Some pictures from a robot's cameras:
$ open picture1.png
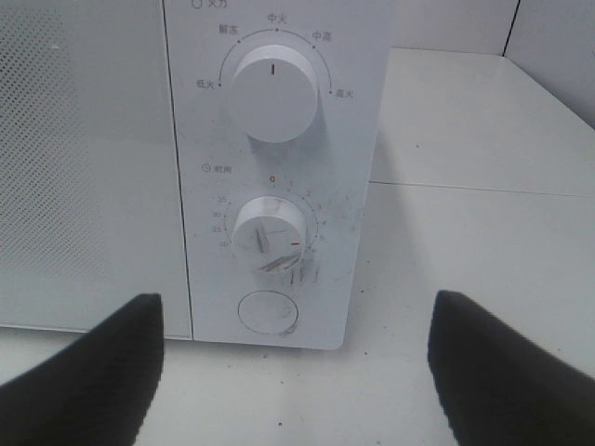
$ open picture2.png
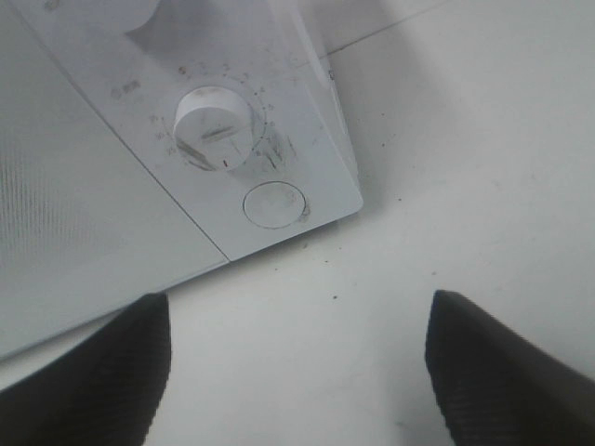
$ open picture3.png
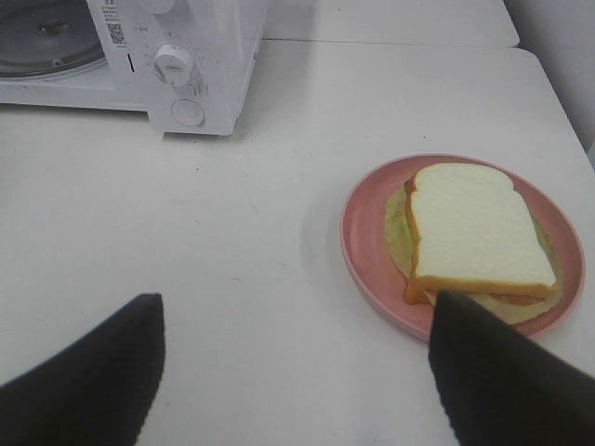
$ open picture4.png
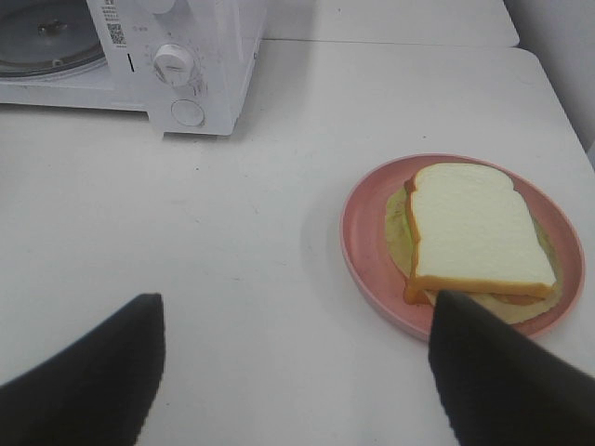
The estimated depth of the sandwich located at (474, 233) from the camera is 38.7 centimeters.
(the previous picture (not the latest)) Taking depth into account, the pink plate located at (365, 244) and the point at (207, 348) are 16.8 centimeters apart.
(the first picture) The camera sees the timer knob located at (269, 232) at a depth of 22.6 centimeters.
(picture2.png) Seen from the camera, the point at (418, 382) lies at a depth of 20.9 centimeters.
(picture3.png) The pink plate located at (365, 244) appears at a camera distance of 43.5 centimeters.
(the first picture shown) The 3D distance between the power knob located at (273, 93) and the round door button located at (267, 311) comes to 14.1 centimeters.
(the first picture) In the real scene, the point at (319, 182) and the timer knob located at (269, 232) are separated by 3.5 centimeters, point to point.
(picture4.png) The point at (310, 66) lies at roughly 65.8 centimeters from the camera.
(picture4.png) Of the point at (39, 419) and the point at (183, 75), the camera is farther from the point at (183, 75).
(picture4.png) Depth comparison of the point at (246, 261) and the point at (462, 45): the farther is the point at (462, 45).
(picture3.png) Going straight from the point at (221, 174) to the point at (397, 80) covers 28.6 centimeters.
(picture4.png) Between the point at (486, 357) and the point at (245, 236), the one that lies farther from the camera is the point at (245, 236).
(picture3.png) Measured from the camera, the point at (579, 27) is 61.2 centimeters away.
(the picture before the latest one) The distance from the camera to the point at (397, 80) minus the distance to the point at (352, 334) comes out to 25.1 centimeters.
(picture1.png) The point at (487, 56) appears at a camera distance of 104.8 centimeters.
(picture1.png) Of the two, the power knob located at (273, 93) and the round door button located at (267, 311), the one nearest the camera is the power knob.
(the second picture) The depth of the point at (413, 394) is 20.7 centimeters.
